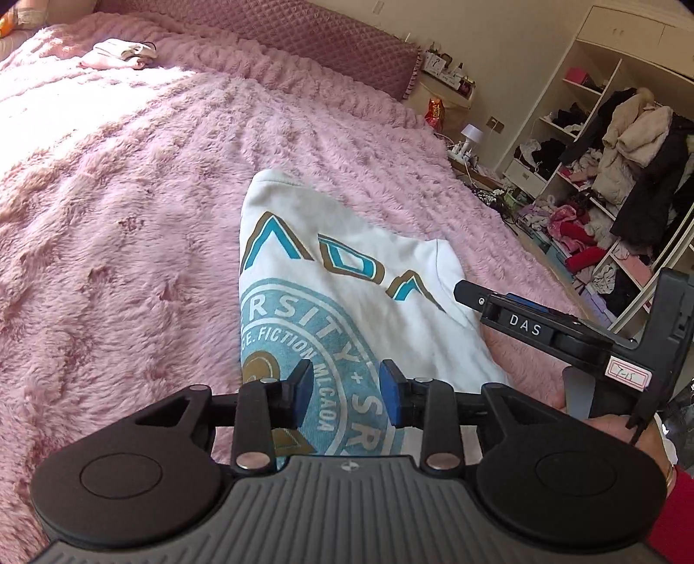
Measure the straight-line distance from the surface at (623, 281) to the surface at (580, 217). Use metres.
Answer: 0.60
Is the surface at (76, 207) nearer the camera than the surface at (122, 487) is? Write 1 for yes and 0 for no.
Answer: 0
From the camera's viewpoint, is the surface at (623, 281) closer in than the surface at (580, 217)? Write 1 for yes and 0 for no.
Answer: 1
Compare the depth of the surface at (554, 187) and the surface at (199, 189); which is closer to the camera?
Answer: surface at (199, 189)
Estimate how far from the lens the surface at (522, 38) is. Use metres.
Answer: 1.70
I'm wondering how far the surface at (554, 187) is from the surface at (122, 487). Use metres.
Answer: 2.78
